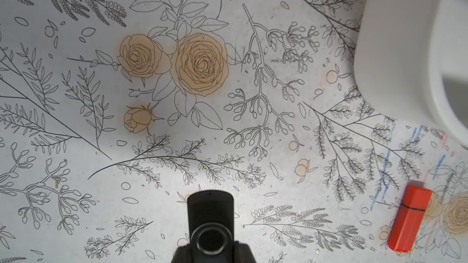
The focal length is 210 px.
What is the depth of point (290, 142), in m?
0.161
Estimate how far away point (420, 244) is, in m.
0.191
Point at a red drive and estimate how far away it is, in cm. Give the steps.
Position in the image: (416, 197)
Edges: (397, 251), (420, 187)
Apparent size = √((420 - 397)² + (251 - 187)²) = 68 px
True size ≈ 5.5 cm
Depth = focal length × true size / apparent size = 210 × 5.5 / 68 = 17.0 cm
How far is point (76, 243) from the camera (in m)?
0.160
